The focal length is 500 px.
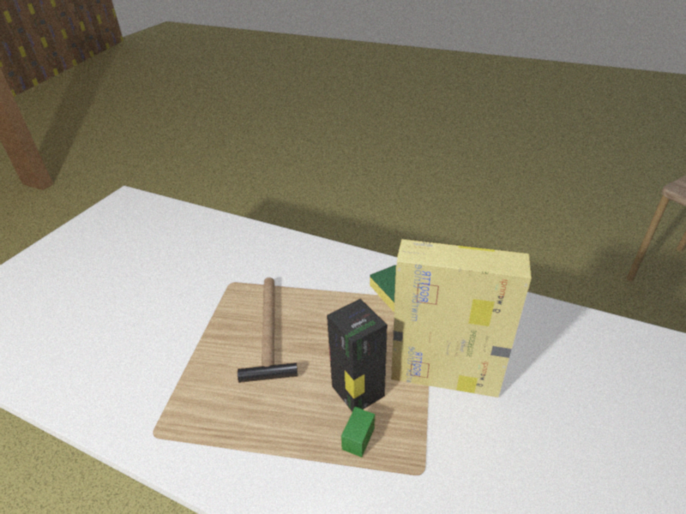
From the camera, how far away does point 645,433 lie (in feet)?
2.722

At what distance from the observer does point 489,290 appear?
2.436ft

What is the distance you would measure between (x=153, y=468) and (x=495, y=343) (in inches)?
23.25

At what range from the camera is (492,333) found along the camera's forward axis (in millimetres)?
795

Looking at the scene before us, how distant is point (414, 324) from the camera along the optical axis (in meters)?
0.822

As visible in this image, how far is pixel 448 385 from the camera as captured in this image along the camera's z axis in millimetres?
900

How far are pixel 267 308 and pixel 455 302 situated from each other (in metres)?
0.436

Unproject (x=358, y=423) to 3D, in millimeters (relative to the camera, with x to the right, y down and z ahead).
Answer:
(26, 271, 809)

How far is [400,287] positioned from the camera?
77.9cm

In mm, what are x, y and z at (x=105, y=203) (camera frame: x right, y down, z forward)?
(-696, -157, 1452)

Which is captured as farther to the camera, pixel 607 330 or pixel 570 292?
pixel 570 292

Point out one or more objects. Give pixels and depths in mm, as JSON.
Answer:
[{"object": "block", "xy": [358, 432], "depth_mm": 797}, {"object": "box", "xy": [456, 315], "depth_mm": 789}, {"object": "hammer", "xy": [267, 345], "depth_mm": 969}]

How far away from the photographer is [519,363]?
950 mm

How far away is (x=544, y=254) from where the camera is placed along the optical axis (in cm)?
234.9

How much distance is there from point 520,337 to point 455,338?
25.0cm

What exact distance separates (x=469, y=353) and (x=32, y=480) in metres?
1.490

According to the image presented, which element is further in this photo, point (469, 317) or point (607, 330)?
point (607, 330)

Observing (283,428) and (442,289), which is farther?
(283,428)
